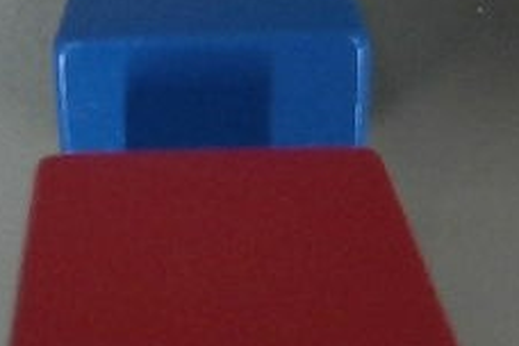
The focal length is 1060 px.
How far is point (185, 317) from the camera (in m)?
0.119
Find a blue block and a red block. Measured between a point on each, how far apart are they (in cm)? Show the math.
Blue block: pixel (210, 39), depth: about 16.4 cm
Red block: pixel (233, 303), depth: about 12.1 cm
Offset in the image plane: about 3.1 cm
Depth offset = 16.4 - 12.1 = 4.3 cm
Distance = sqrt(offset in the image plane^2 + depth offset^2) = sqrt(3.1^2 + 4.3^2) = 5.3 cm
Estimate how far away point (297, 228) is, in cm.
13.3
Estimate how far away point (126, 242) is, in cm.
13.1
